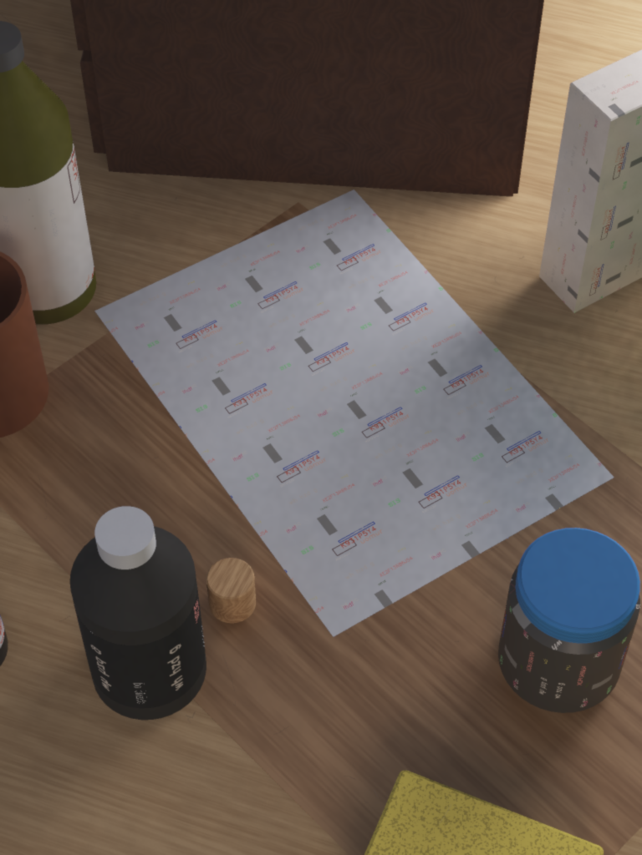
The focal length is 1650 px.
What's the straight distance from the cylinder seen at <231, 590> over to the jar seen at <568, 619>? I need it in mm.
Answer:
202 millimetres.
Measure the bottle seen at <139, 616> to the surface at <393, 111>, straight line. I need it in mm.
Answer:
438 millimetres.
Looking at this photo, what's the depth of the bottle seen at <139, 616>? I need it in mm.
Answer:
853 millimetres.
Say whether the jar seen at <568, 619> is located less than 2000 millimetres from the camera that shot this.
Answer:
Yes.
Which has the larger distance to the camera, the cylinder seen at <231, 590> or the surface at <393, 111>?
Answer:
The surface at <393, 111>.
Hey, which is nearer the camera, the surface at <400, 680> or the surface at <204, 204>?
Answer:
The surface at <400, 680>.
